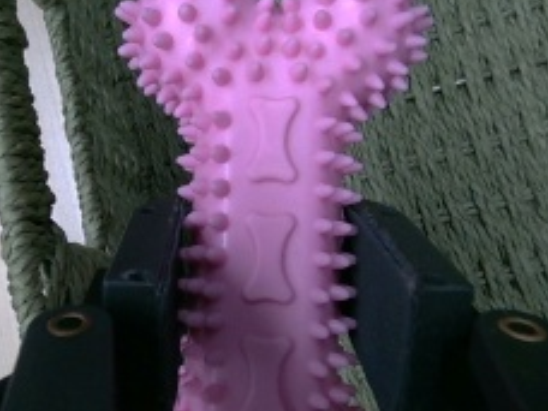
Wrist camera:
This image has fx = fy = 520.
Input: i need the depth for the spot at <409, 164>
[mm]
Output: 219 mm, roughly.
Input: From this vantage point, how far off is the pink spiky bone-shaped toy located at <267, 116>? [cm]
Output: Its depth is about 8.3 cm.
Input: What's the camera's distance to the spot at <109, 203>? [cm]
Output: Close to 16.7 cm.
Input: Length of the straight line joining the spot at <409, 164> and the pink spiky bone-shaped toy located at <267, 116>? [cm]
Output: Looks like 14.8 cm.
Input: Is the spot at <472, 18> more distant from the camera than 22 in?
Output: no
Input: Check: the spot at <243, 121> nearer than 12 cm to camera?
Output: yes
